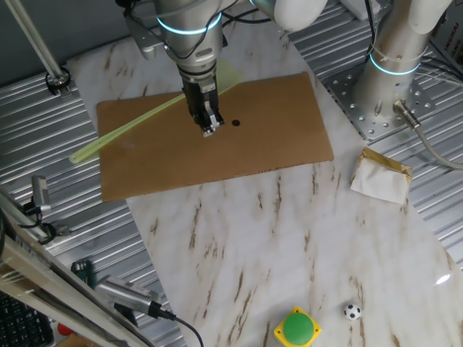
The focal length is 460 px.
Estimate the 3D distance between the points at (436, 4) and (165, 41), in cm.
54.3
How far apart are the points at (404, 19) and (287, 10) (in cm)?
41.2
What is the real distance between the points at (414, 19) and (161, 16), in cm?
52.2
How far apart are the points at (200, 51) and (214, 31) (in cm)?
4.0
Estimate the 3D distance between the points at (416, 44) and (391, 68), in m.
0.085
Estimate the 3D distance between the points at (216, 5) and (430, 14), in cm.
47.8
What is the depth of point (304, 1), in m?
0.632
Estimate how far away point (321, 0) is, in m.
0.658
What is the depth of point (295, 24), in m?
0.660
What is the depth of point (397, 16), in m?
0.958
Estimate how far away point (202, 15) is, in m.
0.671
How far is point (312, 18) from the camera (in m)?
0.675
